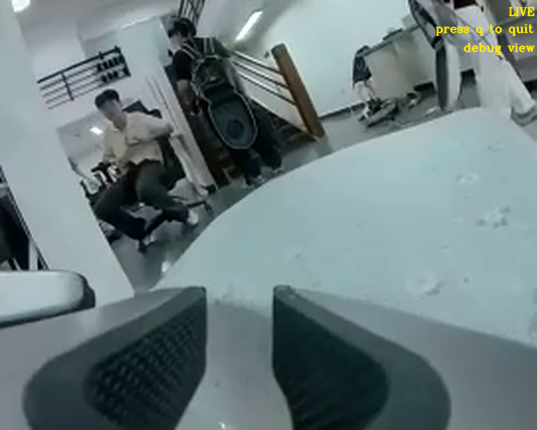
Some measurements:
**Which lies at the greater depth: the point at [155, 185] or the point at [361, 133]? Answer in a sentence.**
As for the point at [155, 185] and the point at [361, 133], the farther away is the point at [361, 133].

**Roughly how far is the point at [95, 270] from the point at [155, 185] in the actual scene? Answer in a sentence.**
In the real scene, the point at [95, 270] and the point at [155, 185] are separated by 91.3 cm, point to point.

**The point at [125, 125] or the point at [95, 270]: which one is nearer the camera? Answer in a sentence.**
Of the point at [95, 270] and the point at [125, 125], the one nearer the lens is the point at [95, 270].

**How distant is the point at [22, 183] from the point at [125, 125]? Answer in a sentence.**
The direct distance between the point at [125, 125] and the point at [22, 183] works out to 120.2 cm.

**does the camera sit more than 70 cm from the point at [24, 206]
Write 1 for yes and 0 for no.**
1

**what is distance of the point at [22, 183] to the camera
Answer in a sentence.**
The camera is separated from the point at [22, 183] by 100.5 cm.

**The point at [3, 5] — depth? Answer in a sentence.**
The point at [3, 5] is at a depth of 84.6 cm.

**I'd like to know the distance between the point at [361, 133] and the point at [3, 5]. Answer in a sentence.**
The straight-line distance between the point at [361, 133] and the point at [3, 5] is 293.0 cm.

